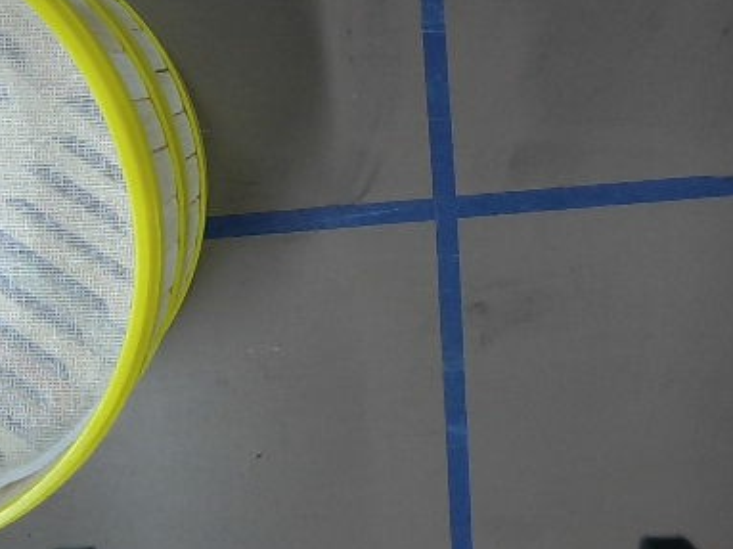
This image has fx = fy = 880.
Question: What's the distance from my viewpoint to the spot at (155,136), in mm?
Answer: Around 292 mm.

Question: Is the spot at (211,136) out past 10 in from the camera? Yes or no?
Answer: Yes.

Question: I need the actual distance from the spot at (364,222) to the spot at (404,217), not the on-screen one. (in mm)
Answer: Around 18 mm.

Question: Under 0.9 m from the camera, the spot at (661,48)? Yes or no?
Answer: Yes.

